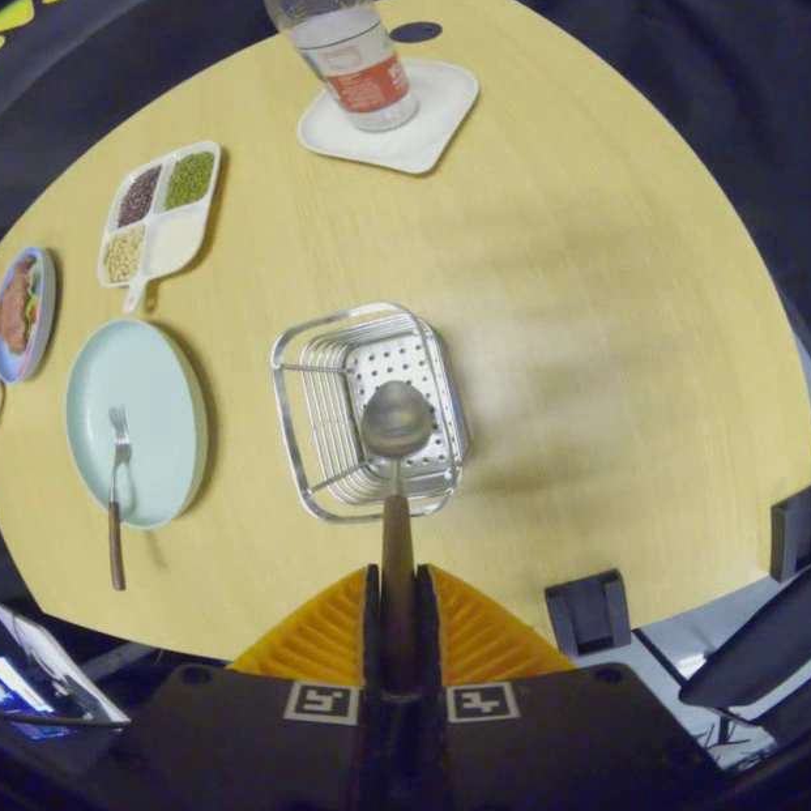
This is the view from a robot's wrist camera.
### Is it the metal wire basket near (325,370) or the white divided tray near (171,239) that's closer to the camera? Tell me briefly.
Should be the metal wire basket.

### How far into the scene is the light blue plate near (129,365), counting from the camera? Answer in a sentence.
The depth is 13.0 in.

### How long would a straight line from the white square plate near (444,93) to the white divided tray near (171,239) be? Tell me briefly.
Roughly 11.3 in.

